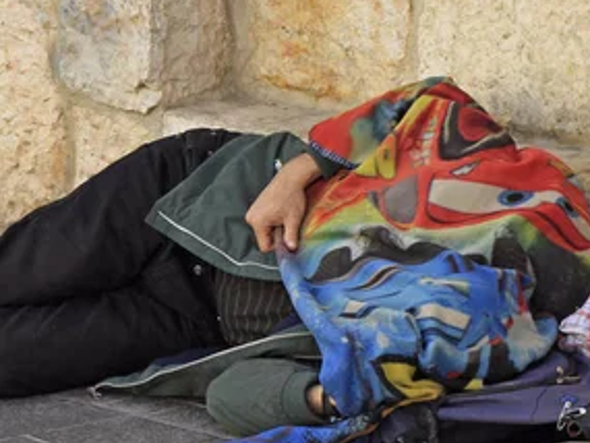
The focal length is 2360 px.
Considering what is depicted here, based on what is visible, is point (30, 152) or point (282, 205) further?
point (30, 152)

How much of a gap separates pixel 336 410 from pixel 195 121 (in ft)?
4.27

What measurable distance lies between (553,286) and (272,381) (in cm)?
62

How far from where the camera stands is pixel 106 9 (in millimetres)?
5901

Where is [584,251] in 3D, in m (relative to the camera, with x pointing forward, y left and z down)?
(4.97, -0.61, 0.06)

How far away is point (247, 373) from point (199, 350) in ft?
1.34

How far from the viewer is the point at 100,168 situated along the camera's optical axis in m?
6.03

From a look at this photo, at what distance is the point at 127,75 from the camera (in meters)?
5.91

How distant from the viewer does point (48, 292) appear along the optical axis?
5.28 m

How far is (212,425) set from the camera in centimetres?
502

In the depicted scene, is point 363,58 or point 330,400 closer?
point 330,400

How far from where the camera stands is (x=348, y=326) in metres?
4.78

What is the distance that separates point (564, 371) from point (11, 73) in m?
2.02

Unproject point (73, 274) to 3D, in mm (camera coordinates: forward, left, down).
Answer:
(5248, 493, 118)

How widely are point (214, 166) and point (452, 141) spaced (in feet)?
1.97

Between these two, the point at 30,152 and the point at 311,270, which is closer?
the point at 311,270

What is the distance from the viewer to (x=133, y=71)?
5.89 m

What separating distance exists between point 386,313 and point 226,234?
0.58 m

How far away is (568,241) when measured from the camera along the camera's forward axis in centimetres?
495

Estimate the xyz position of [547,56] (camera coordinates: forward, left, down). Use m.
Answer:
(5.44, -0.58, -0.38)

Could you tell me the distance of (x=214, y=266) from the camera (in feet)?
17.2
